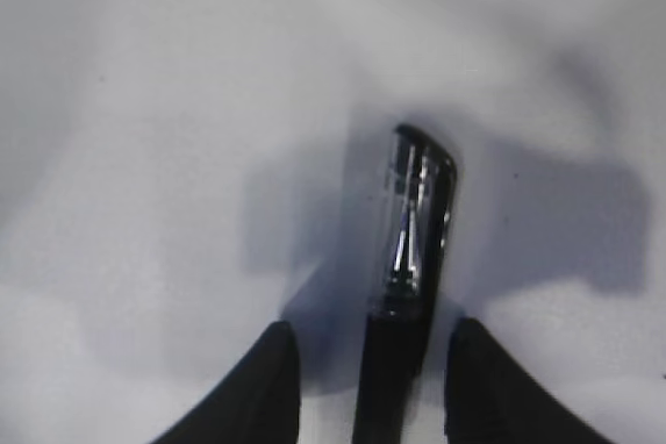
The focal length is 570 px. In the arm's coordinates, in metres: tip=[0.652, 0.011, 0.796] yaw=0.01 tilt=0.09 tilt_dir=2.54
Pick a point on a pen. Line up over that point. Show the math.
Pen: pixel (407, 276)
Spot straight below the gripper: (368, 337)
Offset right in the image ≈ 0.007 m
Offset up in the image ≈ 0.018 m
Image right, in the arm's axes = (cos(yaw), sin(yaw)) = (cos(0.01), sin(0.01)) = (1.000, 0.010)
Image up, in the arm's axes = (-sin(yaw), cos(yaw)) = (-0.010, 1.000)
Move = offset right * image right + offset up * image up = 0.007 * (1.000, 0.010) + 0.018 * (-0.010, 1.000) = (0.007, 0.018) m
New position = tip + move = (0.652, 0.011) + (0.007, 0.018) = (0.659, 0.029) m
Length of the move = sqrt(0.007^2 + 0.018^2) = 0.019 m
Lined up before the move (within 0.02 m)? 0.019 < 0.02, so yes
